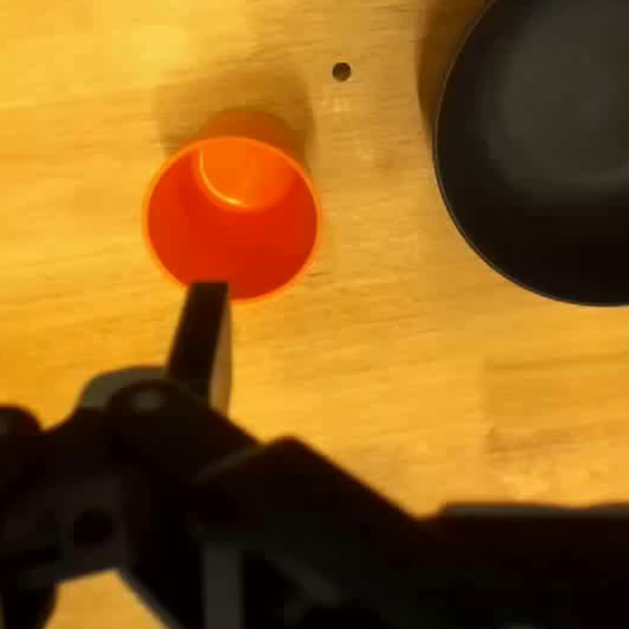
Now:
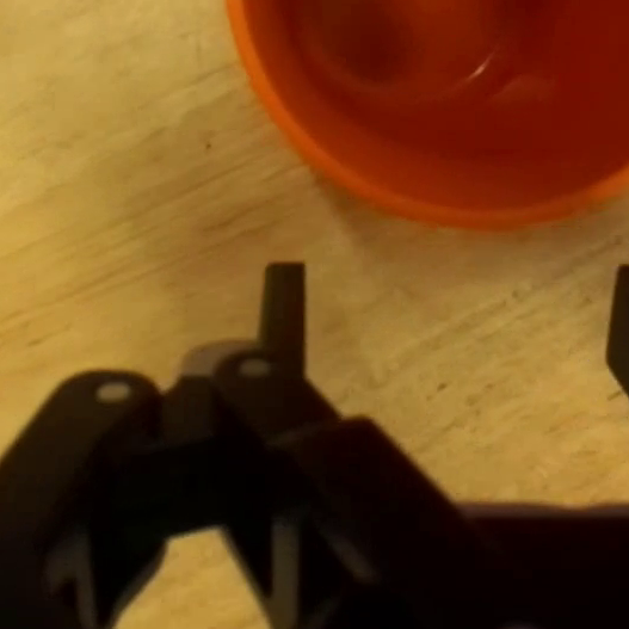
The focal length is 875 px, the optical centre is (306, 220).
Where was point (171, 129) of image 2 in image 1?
[156, 93]
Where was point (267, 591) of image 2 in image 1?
on the gripper
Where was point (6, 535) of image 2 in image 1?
on the gripper
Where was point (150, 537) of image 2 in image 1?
on the gripper
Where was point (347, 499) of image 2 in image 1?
on the gripper
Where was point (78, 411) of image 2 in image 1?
on the gripper
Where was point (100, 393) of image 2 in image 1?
on the gripper
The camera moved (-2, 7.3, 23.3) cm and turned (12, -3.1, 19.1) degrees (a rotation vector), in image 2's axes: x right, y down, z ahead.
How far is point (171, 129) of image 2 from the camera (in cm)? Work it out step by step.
In image 1: (156, 93)
Lens distortion: small
With the camera's turn undone = (156, 93) rotated by (-12, 3.1, -19.1) degrees = (201, 322)
Disparity in y = 322 - 129 = 193 px
Pixels from centre = 322 - 220 = 102 px
Depth = (focal length * move down - pixels from centre * move ahead) / disparity = (875 * 7.3 - 102 * 23.3) / 193 = (6387.5 - 2376.6) / 193 = 4010.9 / 193 = 20.8 cm
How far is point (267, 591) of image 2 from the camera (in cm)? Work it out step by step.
In image 1: it moves with the camera, so can't triangulate
Depth ~ 11.0 cm
